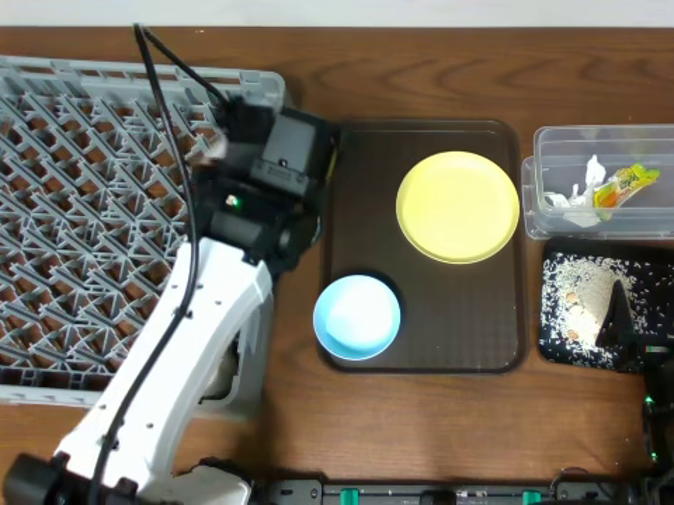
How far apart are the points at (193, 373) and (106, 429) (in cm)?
6.2
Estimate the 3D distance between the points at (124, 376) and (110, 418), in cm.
2.8
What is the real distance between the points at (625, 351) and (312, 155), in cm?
40.1
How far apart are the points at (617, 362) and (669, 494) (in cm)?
14.3
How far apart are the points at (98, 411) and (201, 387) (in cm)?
6.8
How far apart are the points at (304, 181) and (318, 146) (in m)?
0.038
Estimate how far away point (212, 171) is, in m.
0.611
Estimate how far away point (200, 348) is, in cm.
43.6
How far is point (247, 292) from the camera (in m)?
0.468
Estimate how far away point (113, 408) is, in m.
0.413
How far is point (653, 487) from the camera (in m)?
0.644
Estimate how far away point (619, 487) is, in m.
0.713
